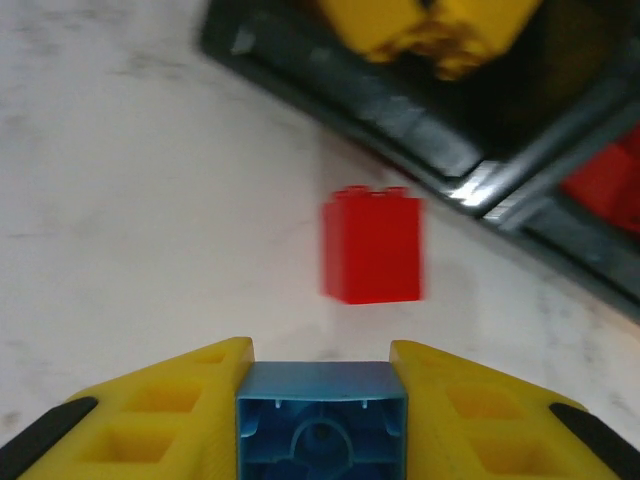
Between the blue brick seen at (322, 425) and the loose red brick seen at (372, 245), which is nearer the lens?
the blue brick

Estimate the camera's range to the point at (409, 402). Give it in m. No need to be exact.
approximately 0.07 meters

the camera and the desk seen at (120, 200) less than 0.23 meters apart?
yes

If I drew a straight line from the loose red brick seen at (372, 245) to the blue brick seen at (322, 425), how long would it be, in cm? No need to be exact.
approximately 7 centimeters

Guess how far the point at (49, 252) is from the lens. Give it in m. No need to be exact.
approximately 0.14 meters

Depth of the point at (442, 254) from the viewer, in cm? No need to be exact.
approximately 18 centimeters

